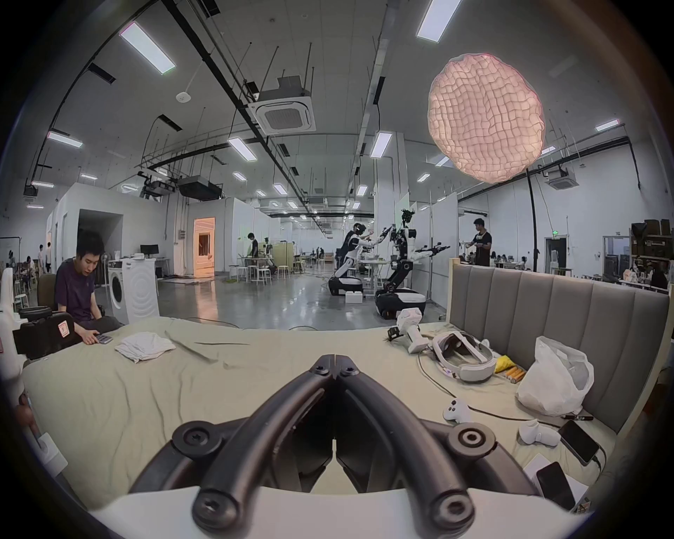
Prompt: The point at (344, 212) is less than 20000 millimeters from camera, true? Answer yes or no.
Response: yes

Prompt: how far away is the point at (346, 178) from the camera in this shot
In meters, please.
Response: 7.427 meters

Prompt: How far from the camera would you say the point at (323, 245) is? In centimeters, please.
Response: 730.5 centimeters

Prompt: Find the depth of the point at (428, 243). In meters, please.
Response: 3.415 meters

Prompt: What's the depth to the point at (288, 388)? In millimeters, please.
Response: 72 millimeters

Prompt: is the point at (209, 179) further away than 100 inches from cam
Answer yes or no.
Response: yes

